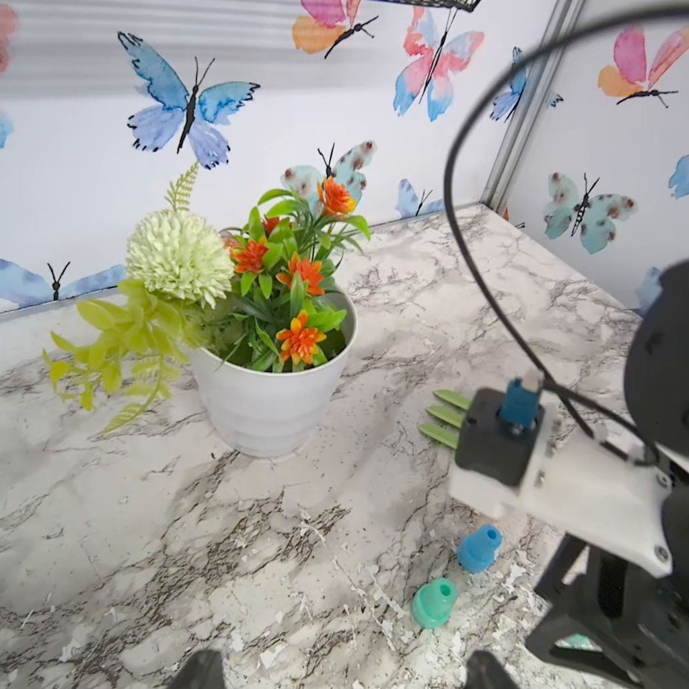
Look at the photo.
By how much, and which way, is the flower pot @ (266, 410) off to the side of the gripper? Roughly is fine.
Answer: It's 5 centimetres to the left.
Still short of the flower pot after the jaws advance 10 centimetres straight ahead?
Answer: yes
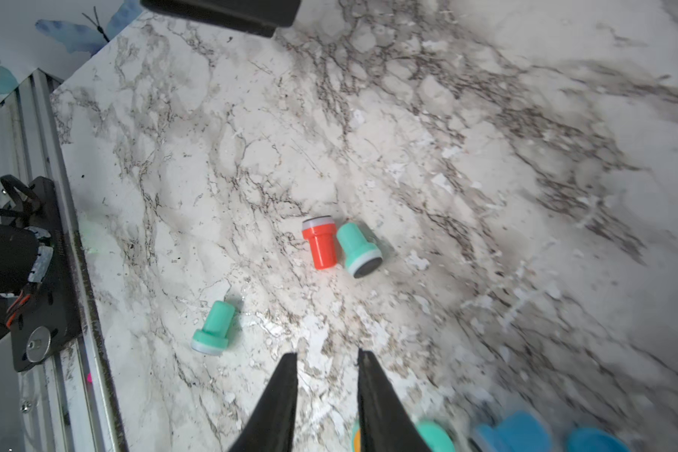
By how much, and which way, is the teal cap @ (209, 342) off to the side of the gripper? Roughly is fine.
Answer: It's 8 centimetres to the left.
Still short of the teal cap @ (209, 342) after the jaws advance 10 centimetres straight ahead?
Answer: no
